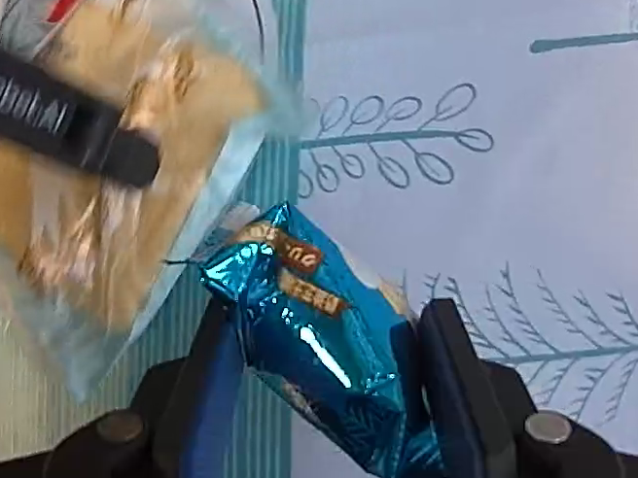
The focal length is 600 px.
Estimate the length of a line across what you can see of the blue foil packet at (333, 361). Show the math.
Real size ≈ 3.1 cm
Edge pixels: (294, 408), (395, 290)
Size in pixels = √((395 − 294)² + (408 − 290)²) = 155 px
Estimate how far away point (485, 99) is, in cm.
20.7
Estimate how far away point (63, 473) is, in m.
0.06
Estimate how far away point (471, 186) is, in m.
0.20
